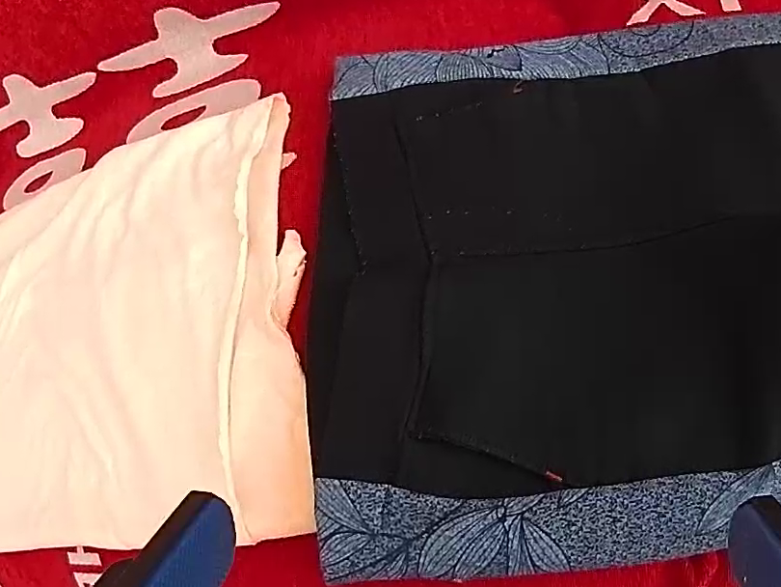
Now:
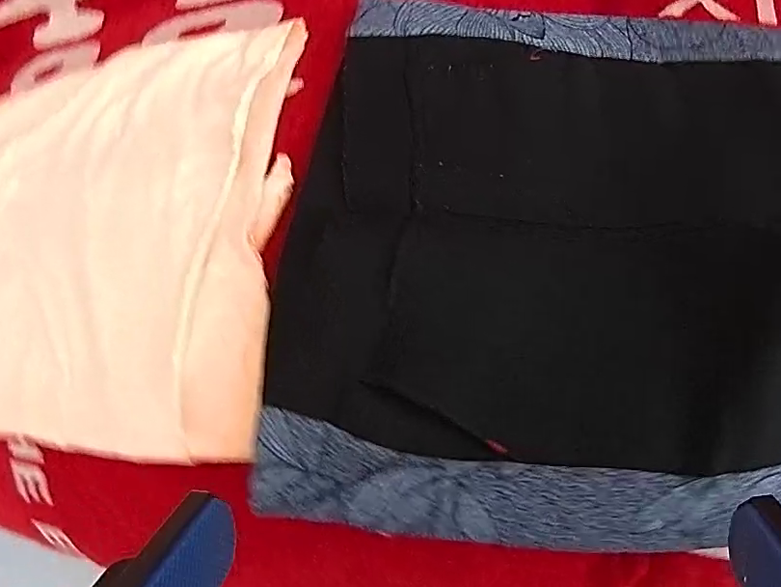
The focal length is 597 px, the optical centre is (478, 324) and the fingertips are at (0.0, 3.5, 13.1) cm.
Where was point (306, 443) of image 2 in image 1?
[367, 507]
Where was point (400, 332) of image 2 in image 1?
[440, 383]
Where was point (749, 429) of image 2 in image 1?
out of view
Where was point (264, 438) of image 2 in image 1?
[325, 508]
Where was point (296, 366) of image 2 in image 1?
[343, 433]
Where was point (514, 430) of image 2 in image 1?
[567, 457]
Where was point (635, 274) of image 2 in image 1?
[654, 284]
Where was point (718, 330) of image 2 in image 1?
[745, 323]
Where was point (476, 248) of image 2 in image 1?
[497, 288]
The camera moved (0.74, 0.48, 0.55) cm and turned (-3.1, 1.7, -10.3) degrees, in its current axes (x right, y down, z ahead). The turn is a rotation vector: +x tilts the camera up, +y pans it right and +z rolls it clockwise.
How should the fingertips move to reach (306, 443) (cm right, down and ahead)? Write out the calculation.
Same point in image 1: (367, 507)
Lens distortion: too large to triangulate
Depth by eye: about 30.2 cm
Right of the camera: about -9.1 cm
Down from the camera: about 6.3 cm
From the fingertips = (right, down, depth) - fingertips = (-9.1, 6.3, 30.2) - (0.0, 3.5, 13.1) = (-9.1, 2.8, 17.1) cm
Would closing now pinch that exact spot? no
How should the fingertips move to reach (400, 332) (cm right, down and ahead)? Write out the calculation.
Same point in image 1: (440, 383)
Lens distortion: small
Without the rotation = (440, 383) rotated by (3.1, -1.7, 10.3) degrees = (415, 341)
Disparity in x = 415 - 400 = 15 px
Pixels from centre = 415 - 478 = -63 px
Depth = (focal length * move right - pixels from centre * move ahead) / disparity = (597 * 0.74 - (-63) * 0.55) / 15 = (441.78 - (-34.65)) / 15 = 476.43 / 15 = 31.8 cm
Right of the camera = (x - centre x) * depth / focal length = (400 - 478) * 31.8 / 597 = -4.2 cm
Down from the camera = (y - centre y) * depth / focal length = (332 - 324) * 31.8 / 597 = 0.4 cm
From the fingertips = (right, down, depth) - fingertips = (-4.2, 0.4, 31.8) - (0.0, 3.5, 13.1) = (-4.2, -3.1, 18.7) cm
Would closing now pinch that exact spot? no
